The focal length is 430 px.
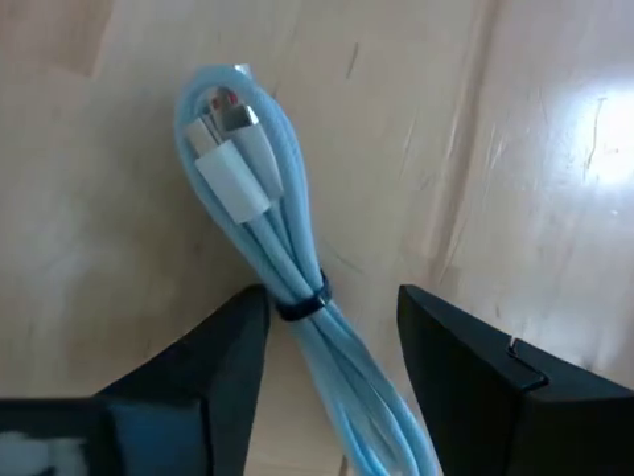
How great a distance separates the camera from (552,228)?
0.136 meters

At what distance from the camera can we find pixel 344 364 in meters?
0.097

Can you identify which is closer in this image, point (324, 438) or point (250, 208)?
point (250, 208)

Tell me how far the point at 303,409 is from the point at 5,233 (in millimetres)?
78

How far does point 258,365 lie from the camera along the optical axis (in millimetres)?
94

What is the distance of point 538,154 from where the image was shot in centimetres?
13.2

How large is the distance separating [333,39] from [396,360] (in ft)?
0.280

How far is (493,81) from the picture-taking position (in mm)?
125

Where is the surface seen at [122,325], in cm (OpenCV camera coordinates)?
(-4.3, 1.9, 9.2)

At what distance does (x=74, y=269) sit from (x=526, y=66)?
0.437ft

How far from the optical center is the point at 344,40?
0.108m

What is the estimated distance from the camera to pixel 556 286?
0.137 meters

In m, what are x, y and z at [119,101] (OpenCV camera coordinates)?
(-0.042, -0.029, 0.090)

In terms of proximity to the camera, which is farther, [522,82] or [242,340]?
[522,82]

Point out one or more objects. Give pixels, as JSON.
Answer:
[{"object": "bundled light-blue USB cable", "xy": [255, 198]}]

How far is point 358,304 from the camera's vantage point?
11.3cm

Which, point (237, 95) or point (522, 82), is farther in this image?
point (522, 82)
